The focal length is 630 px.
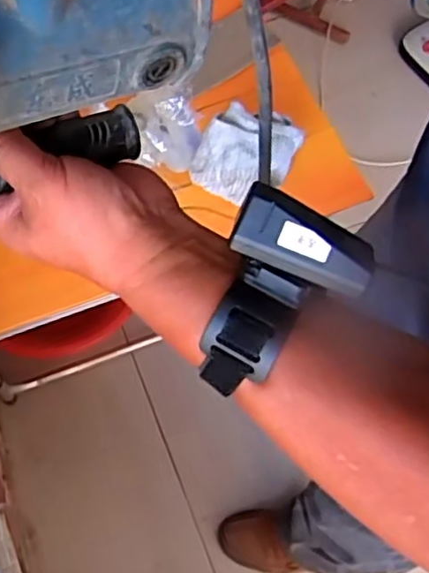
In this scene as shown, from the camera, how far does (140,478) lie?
1258 mm

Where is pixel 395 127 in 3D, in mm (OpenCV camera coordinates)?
(405, -371, 1470)

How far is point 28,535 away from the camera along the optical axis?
114.8cm

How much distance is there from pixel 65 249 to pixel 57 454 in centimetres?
98.5

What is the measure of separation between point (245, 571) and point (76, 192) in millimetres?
1058

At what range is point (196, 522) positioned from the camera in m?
1.208

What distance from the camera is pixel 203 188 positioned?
79.7cm

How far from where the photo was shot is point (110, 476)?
1242mm

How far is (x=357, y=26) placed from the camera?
1554 millimetres

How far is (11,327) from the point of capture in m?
0.726

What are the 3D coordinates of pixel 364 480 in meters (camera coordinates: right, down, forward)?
(0.064, 0.084, 0.303)

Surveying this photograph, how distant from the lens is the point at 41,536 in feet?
3.788

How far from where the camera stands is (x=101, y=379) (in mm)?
1297

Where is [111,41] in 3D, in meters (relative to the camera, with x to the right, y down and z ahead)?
(-0.044, -0.104, 0.254)
